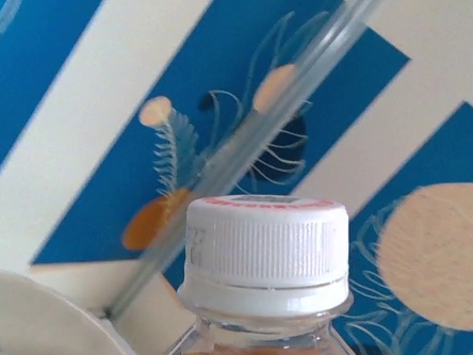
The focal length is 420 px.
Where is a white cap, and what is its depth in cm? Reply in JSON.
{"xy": [265, 255], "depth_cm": 7.3}
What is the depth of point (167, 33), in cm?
50.4
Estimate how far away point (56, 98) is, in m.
0.466
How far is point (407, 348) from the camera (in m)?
0.681
